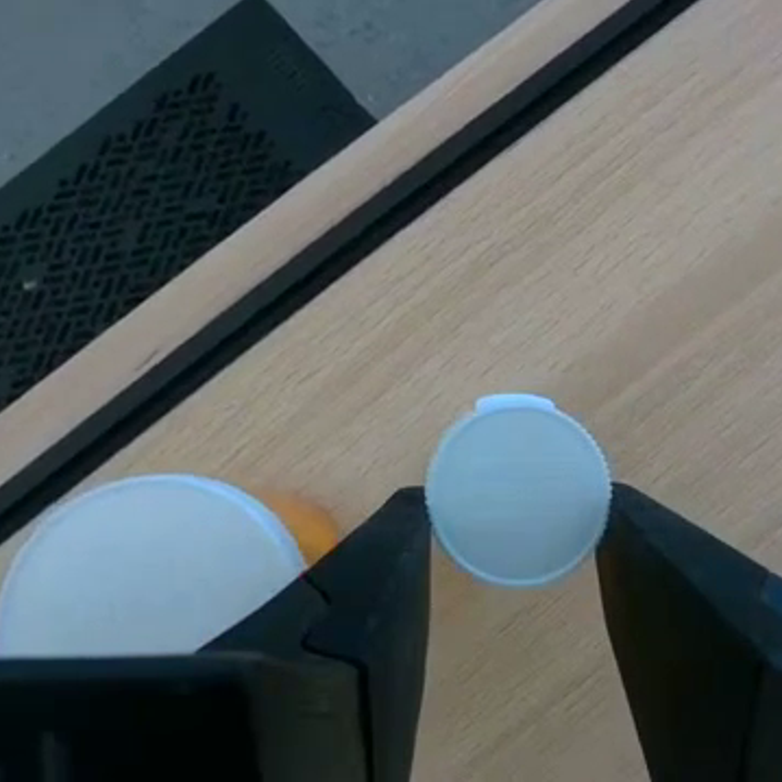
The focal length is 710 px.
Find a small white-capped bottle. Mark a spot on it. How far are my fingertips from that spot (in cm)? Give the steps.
Where the fingertips would meet: pixel (510, 520), depth ~ 11.0 cm
Small white-capped bottle: pixel (519, 489), depth ~ 9.6 cm
Ahead = object depth - fingertip depth = 9.6 - 11.0 = -1.4 cm
Right of the fingertips ~ 0.0 cm
Down from the fingertips ~ -0.7 cm
Total distance = sqrt(ahead**2 + right**2 + down**2) = sqrt((-1.4)**2 + 0.0**2 + (-0.7)**2) = 1.6 cm
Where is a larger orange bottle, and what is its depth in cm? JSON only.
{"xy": [144, 569], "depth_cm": 9.9}
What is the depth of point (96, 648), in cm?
9.8
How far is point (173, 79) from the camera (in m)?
0.524
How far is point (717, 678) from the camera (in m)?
0.066
